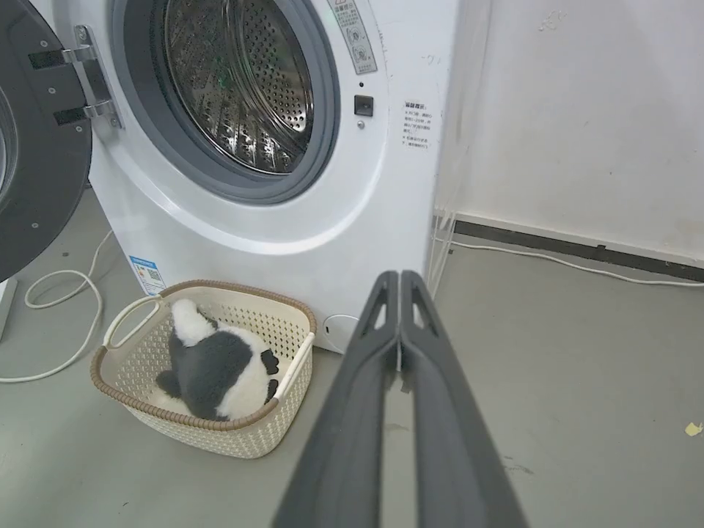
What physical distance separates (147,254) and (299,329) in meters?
0.339

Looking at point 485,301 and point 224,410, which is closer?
point 224,410

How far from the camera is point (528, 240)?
950 mm

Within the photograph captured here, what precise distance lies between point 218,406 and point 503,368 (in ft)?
1.658

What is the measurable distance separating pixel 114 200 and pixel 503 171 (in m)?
0.833

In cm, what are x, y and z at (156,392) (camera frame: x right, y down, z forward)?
(-33.4, 22.1, 65.2)

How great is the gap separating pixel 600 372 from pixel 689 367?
19.3cm

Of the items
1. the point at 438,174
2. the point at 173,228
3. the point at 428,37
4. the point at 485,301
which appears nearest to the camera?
the point at 428,37

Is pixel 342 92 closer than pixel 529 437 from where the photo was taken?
Yes

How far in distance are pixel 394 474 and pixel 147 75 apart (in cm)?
68.3

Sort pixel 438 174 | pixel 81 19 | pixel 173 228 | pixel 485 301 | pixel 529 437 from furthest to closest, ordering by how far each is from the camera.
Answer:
pixel 485 301
pixel 173 228
pixel 529 437
pixel 81 19
pixel 438 174

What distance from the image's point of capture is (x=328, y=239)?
526mm

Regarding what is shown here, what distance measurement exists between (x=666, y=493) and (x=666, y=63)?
2.544 feet

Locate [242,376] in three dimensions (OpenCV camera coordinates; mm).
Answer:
(-163, 169, 562)

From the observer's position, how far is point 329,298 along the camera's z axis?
0.598 metres

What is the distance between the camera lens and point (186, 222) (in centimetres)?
63.2

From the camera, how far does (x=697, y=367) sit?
0.642 meters

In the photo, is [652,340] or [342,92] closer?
[342,92]

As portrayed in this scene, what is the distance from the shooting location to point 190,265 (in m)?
0.693

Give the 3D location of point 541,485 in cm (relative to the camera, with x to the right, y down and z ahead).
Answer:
(28.7, 33.7, 51.5)

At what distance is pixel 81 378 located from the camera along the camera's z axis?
0.705 meters

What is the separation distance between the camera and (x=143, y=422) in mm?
630

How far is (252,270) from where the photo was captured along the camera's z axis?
0.632 meters
